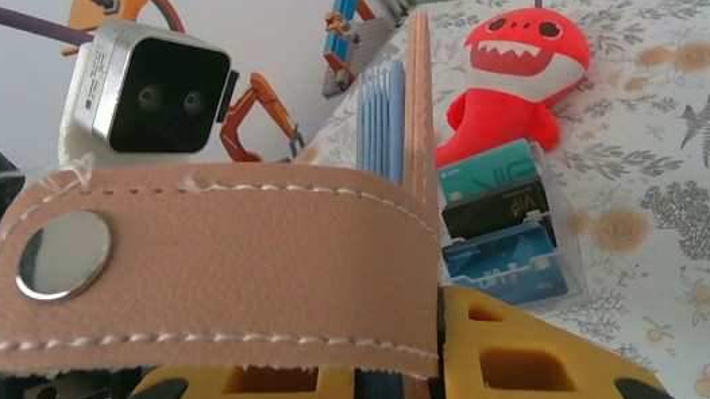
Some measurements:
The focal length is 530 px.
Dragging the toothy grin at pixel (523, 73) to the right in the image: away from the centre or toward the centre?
Away from the centre.
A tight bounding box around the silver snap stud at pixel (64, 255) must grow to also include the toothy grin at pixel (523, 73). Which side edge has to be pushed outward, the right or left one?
Right.
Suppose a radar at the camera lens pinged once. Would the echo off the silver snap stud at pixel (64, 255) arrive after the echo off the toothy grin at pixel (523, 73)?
No.
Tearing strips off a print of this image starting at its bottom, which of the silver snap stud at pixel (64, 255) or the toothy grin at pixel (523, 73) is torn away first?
The silver snap stud.
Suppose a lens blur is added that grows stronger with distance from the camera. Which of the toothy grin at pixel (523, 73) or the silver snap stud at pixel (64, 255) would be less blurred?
The silver snap stud.
